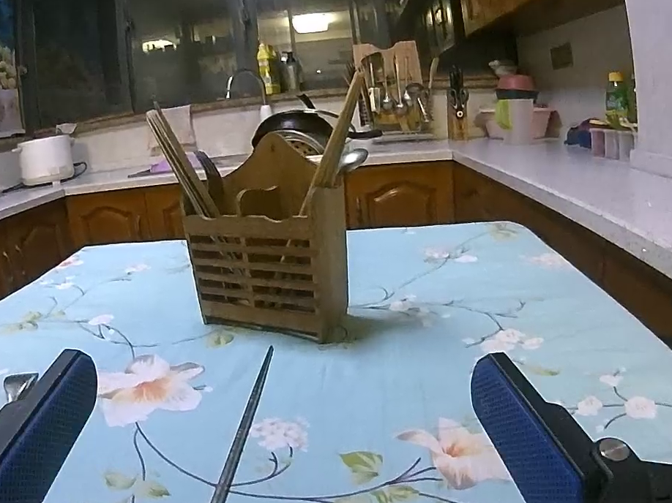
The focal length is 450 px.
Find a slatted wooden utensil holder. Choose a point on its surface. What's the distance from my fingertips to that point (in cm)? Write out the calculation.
Where the fingertips would meet: at (284, 348), depth ≈ 12.9 cm
Slatted wooden utensil holder: at (261, 270), depth ≈ 41.3 cm
Forward = object depth - fingertip depth = 41.3 - 12.9 = 28.4 cm
Right of the fingertips ≈ -1.8 cm
Down from the fingertips ≈ 0.7 cm
Straight-line distance = √(forward² + right² + down²) = √(28.4² + (-1.8)² + 0.7²) = 28.5 cm
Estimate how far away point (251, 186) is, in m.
0.468
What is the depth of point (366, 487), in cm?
21.8
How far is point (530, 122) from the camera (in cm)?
132.7
